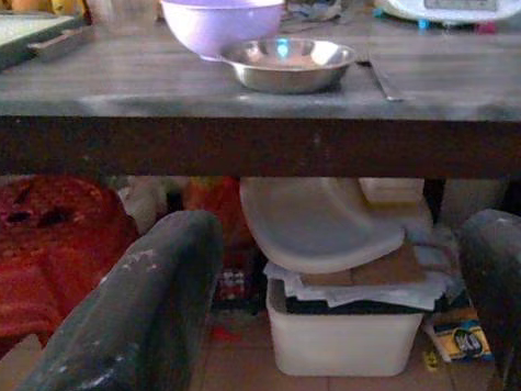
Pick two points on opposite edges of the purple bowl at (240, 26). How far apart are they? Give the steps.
Real span ≈ 12.7 cm
Endpoints: (168, 26), (279, 26)
Span in pixels = 279 − 168 = 111 px
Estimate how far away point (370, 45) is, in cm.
64.1
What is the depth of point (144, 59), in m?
0.527
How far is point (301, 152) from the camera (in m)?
0.438
